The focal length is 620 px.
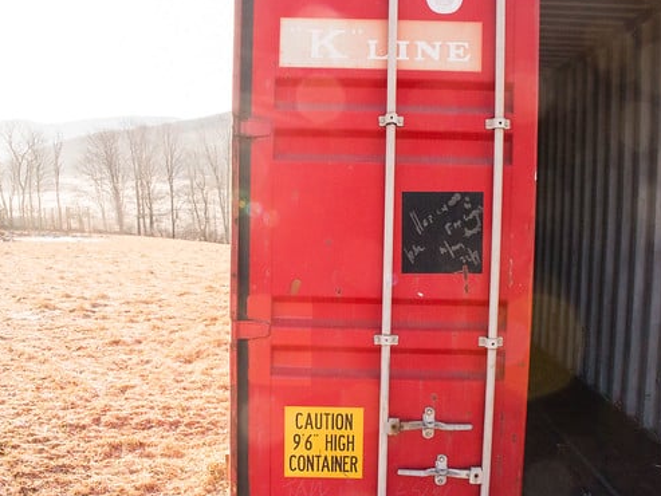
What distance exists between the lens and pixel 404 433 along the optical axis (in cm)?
309

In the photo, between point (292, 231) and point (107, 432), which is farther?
point (107, 432)

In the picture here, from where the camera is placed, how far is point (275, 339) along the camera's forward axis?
308cm

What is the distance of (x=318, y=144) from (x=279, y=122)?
22cm

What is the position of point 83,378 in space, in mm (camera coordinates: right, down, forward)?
(-3284, 1740, 8262)

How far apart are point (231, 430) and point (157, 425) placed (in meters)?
3.65

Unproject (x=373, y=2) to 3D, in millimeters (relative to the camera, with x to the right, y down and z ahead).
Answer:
(207, -1189, 2990)

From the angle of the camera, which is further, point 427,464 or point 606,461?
point 606,461

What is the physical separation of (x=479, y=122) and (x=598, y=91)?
4.64 metres

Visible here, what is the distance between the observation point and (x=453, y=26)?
118 inches

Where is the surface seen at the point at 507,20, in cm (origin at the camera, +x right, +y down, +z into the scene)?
(86, -110, 299)

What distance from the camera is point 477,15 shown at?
2993 millimetres

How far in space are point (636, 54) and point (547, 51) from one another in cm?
127

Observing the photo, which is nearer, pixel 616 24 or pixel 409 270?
pixel 409 270

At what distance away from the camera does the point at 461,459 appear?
311 cm

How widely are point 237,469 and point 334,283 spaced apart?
1.07m

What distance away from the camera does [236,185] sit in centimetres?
300

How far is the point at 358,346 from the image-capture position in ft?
10.0

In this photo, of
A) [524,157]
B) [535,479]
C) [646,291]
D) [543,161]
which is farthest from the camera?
[543,161]

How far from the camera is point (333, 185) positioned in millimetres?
3033

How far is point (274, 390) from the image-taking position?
311 cm

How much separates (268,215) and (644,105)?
14.7 ft

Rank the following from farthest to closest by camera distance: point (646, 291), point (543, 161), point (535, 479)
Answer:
point (543, 161) > point (646, 291) > point (535, 479)
